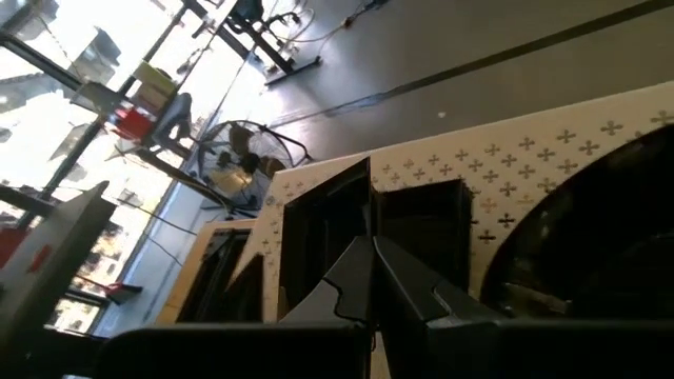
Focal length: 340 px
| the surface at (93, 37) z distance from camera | 284.1 cm |
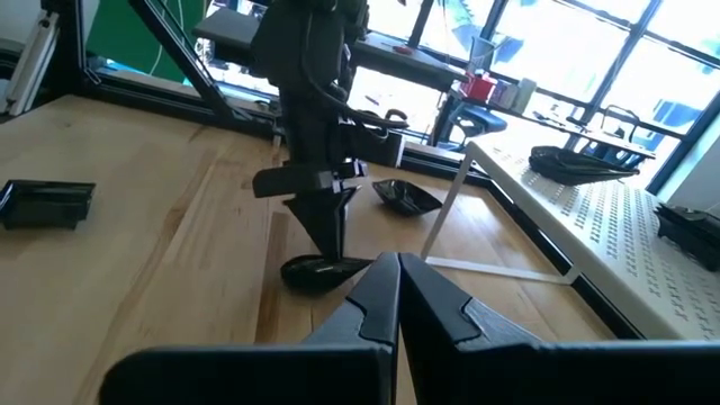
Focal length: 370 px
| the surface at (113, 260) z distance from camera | 29.9 cm |
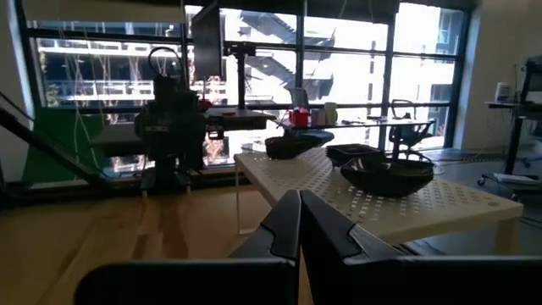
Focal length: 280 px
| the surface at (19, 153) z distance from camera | 271.9 cm |
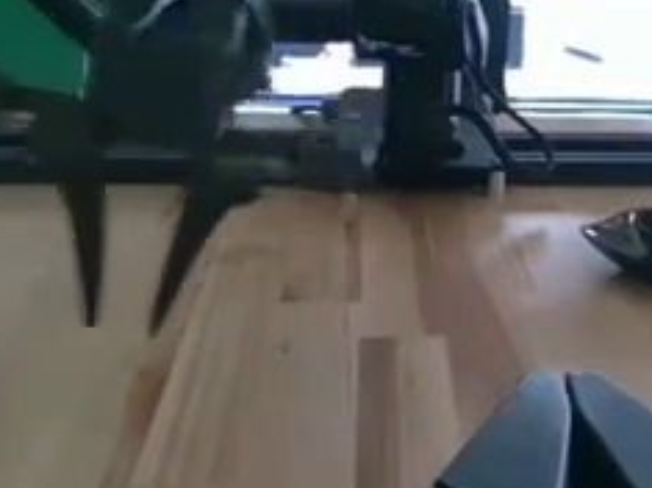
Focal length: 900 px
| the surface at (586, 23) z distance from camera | 330.0 cm |
